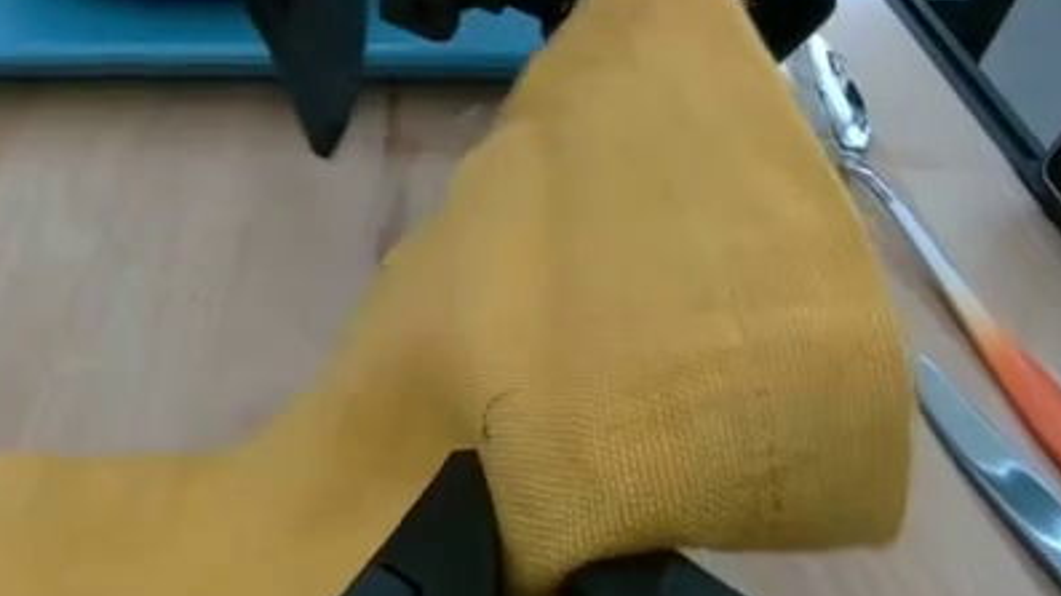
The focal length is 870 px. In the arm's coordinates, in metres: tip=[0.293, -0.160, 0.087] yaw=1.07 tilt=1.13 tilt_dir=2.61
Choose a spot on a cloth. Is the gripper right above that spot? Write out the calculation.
Cloth: at (624, 330)
Where the gripper would land: (488, 480)
Error right in the picture: about 0.012 m
Error up in the picture: about 0.002 m
Picture right, in the arm's axes = (cos(yaw), sin(yaw)) = (cos(1.07), sin(1.07)) = (0.480, 0.877)
Picture up, in the arm's axes = (-sin(yaw), cos(yaw)) = (-0.877, 0.480)
Move = error right * picture right + error up * picture up = 0.012 * (0.480, 0.877) + 0.002 * (-0.877, 0.480) = (0.004, 0.011) m
Target = tip + move = (0.293, -0.160) + (0.004, 0.011) = (0.297, -0.149) m
Distance to move = sqrt(0.004^2 + 0.011^2) = 0.012 m
Lined up (within 0.02 m)? 0.012 < 0.02, so yes
